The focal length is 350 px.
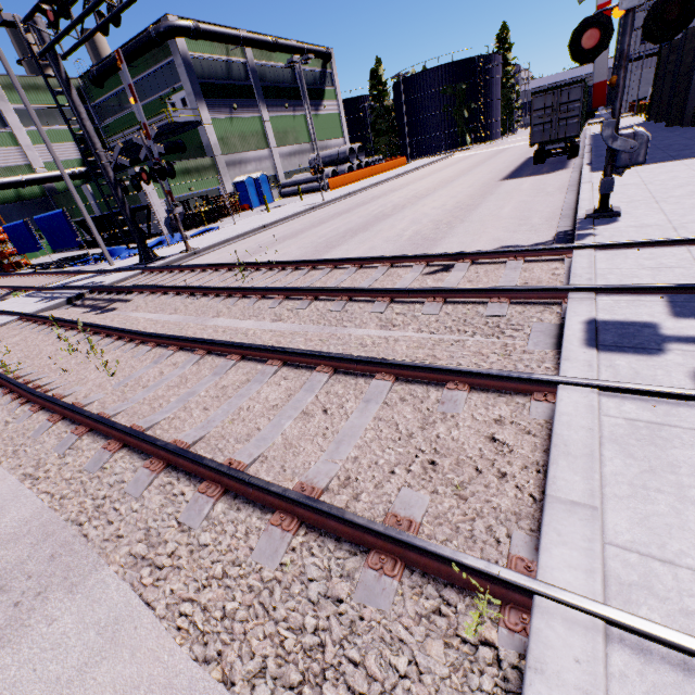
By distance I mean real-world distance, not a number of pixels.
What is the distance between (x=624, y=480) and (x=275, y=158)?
43.2 meters

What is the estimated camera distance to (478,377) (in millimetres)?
3875

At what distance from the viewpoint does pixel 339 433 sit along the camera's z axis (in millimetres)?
3740

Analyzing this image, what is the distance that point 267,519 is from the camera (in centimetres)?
296

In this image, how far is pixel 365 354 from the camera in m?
5.09

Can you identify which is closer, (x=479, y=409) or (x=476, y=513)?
(x=476, y=513)

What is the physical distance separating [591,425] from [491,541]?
138cm

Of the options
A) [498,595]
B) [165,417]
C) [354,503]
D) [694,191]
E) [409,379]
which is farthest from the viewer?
[694,191]

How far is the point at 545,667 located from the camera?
5.65 feet

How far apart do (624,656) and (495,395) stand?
7.39ft

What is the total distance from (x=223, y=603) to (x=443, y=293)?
17.1 ft

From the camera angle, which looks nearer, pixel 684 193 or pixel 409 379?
pixel 409 379

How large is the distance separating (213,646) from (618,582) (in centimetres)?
256

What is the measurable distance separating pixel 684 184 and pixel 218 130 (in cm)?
3498

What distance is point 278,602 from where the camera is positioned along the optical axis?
95.5 inches

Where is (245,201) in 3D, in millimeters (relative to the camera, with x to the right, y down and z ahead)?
(-9980, -14356, 34156)

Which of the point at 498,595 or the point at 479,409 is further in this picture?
the point at 479,409

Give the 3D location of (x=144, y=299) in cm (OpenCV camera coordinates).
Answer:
(-633, -151, 1086)

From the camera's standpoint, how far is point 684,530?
2.15m

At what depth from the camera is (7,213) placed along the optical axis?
106ft

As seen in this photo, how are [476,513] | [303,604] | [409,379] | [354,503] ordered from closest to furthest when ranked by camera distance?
[303,604], [476,513], [354,503], [409,379]

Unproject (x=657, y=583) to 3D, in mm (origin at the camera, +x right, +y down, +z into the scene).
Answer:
(1735, 1322, 1944)

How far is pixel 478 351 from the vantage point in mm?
4652
